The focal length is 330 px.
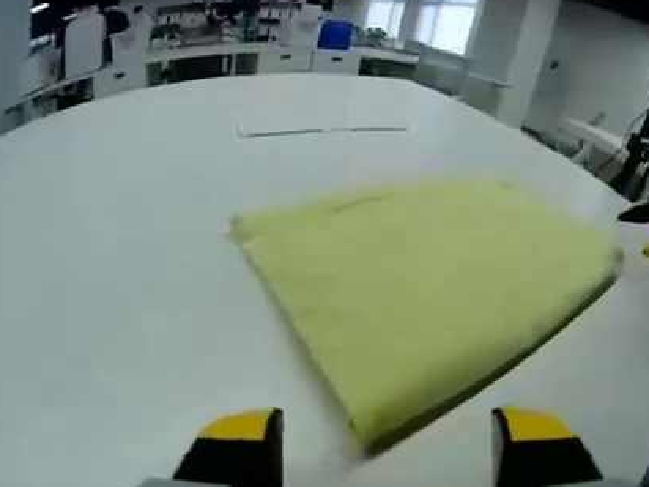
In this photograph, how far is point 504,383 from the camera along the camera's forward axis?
173mm

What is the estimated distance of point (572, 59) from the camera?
3383 mm

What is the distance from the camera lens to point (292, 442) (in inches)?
5.72

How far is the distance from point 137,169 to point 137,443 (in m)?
0.35

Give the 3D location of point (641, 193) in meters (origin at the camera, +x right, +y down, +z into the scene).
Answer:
(1.799, -0.357, 1.247)

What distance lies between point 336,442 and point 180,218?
238 millimetres

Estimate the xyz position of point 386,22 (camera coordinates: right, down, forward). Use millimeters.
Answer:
(1077, -4714, 5840)

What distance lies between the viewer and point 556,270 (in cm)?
26.0

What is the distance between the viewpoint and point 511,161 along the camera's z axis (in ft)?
1.75

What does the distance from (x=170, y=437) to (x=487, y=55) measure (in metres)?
5.05

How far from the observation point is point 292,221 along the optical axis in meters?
0.29

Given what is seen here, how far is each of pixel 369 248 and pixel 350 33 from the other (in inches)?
106.63

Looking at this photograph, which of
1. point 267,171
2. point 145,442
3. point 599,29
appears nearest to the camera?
point 145,442

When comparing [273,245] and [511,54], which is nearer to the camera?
[273,245]

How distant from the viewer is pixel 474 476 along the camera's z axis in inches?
4.97

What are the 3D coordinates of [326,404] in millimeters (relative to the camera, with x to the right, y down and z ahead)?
(-1, 85, 164)

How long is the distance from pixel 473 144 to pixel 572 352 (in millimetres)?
484

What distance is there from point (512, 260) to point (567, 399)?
5.56 inches

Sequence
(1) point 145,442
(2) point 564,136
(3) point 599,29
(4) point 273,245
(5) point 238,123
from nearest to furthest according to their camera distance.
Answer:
(1) point 145,442
(4) point 273,245
(5) point 238,123
(2) point 564,136
(3) point 599,29

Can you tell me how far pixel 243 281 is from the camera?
23.5 centimetres

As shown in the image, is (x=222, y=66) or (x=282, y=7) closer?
(x=222, y=66)

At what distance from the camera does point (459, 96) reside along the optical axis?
235.5cm

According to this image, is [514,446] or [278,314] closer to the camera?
[514,446]
